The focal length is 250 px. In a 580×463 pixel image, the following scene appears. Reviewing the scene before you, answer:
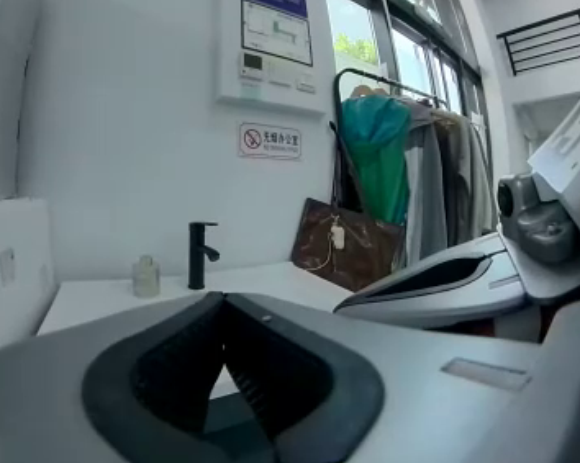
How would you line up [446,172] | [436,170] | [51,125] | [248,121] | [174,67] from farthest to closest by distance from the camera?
[446,172], [436,170], [248,121], [174,67], [51,125]

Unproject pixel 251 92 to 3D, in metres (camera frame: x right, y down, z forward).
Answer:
(-0.101, -0.423, 0.673)

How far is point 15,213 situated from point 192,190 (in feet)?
1.479

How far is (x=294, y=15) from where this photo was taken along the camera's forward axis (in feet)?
2.357

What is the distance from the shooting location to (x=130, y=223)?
22.34 inches

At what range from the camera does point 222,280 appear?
684mm

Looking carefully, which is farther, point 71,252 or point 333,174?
point 333,174

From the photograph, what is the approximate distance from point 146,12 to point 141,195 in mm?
569

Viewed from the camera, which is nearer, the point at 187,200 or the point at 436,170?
the point at 187,200

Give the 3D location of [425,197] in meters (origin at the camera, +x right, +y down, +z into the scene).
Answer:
(0.494, -0.107, 0.894)

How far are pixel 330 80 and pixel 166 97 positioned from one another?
62.6cm

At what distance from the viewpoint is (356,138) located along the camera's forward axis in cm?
92.6

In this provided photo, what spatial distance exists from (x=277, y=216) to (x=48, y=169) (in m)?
0.708

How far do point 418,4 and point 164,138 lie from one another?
8.945ft

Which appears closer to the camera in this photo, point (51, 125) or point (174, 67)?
point (51, 125)

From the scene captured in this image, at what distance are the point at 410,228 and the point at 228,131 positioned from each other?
726 millimetres

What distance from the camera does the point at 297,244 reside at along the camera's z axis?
89.0 cm

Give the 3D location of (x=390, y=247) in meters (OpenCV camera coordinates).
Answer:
(0.345, 0.062, 0.877)

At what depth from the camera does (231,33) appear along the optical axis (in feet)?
1.965

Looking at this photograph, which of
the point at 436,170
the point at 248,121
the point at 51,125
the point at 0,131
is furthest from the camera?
the point at 436,170

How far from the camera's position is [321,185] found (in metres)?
0.931

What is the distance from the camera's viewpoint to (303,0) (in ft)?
2.417

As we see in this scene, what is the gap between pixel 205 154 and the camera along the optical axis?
66.4 cm
